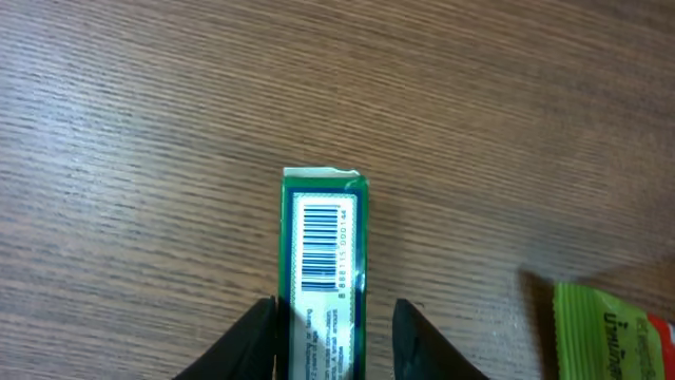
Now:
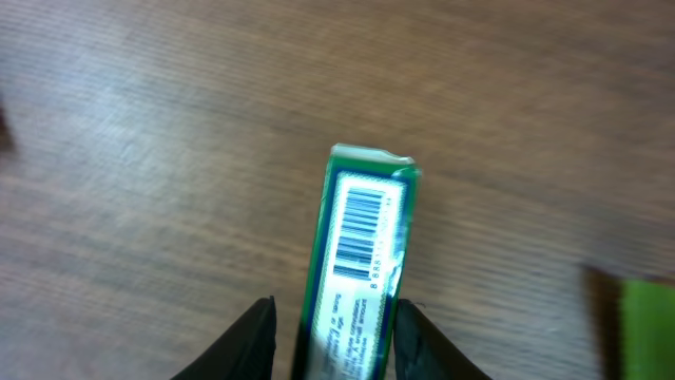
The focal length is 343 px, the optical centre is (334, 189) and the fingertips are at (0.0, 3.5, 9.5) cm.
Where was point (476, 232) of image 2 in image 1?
[422, 245]
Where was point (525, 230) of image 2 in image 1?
[466, 240]
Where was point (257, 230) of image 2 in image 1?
[208, 253]
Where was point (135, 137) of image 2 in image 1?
[80, 165]
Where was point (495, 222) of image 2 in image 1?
[438, 234]
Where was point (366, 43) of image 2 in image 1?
[310, 68]
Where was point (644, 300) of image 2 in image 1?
[571, 300]
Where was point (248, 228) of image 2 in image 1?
[199, 251]
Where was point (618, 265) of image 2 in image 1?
[549, 268]
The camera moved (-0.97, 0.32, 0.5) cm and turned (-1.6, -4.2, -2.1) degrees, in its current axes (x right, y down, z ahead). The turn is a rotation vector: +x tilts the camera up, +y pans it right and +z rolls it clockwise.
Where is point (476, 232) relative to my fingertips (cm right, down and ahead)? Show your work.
Match in image 1: (422, 245)
Lens distortion: small
Without the rotation = (422, 245) rotated by (1.6, 4.2, 2.1) degrees = (447, 240)
Shift in x = 447 − 476 = -29 px
Pixels from centre = 447 − 334 = 113 px
Depth = (focal length × move right − pixels from centre × move ahead) / shift = (343 × (-0.97) − 113 × 0.5) / (-29) = (-332.71 − 56.5) / (-29) = -389.21 / (-29) = 13.4 cm
Right of the camera = (x − centre x) × depth / focal length = (476 − 334) × 13.4 / 343 = 5.5 cm
Down from the camera = (y − centre y) × depth / focal length = (232 − 189) × 13.4 / 343 = 1.7 cm
From the fingertips = (right, down, depth) − fingertips = (5.5, 1.7, 13.4) − (0.0, 3.5, 9.5) = (5.5, -1.8, 3.9) cm
Between the fingers? no
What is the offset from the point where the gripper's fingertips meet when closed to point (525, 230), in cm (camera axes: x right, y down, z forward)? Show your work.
Match in image 1: (466, 240)
Lens distortion: small
Without the rotation = (466, 240) rotated by (1.6, 4.2, 2.1) degrees = (493, 237)
Shift in x = 493 − 525 = -32 px
Pixels from centre = 493 − 334 = 159 px
Depth = (focal length × move right − pixels from centre × move ahead) / shift = (343 × (-0.97) − 159 × 0.5) / (-32) = (-332.71 − 79.5) / (-32) = -412.21 / (-32) = 12.9 cm
Right of the camera = (x − centre x) × depth / focal length = (525 − 334) × 12.9 / 343 = 7.2 cm
Down from the camera = (y − centre y) × depth / focal length = (230 − 189) × 12.9 / 343 = 1.5 cm
From the fingertips = (right, down, depth) − fingertips = (7.2, 1.5, 12.9) − (0.0, 3.5, 9.5) = (7.2, -2.0, 3.4) cm
Between the fingers? no
